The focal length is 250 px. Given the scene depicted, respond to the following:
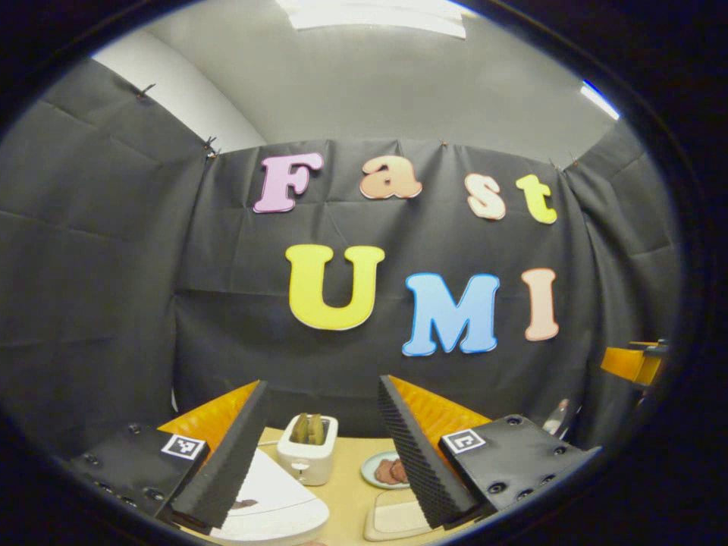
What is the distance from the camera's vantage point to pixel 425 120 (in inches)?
76.42

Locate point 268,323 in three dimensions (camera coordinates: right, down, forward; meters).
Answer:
(-0.334, 0.206, 0.795)

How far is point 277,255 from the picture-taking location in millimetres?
850

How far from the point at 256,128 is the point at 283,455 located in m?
3.025

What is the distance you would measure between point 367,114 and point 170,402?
2.906 metres

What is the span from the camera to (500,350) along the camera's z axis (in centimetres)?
74.0

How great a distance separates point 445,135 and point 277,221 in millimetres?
2266

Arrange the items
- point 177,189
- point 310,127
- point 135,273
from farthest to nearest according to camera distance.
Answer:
point 310,127
point 177,189
point 135,273

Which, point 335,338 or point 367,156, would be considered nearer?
point 335,338

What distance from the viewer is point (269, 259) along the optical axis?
846 mm

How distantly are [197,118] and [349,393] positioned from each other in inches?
91.54

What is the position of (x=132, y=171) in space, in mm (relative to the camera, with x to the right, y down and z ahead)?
(-877, -476, 533)

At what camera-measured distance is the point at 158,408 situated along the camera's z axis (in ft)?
1.862

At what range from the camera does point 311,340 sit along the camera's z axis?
31.18 inches

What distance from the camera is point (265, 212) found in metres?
0.905

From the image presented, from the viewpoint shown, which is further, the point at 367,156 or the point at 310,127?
the point at 310,127

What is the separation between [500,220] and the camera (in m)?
0.847

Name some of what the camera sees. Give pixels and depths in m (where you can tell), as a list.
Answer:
- plate (370, 470)
- white toaster (307, 449): 0.407 m
- white rice cooker (274, 506)
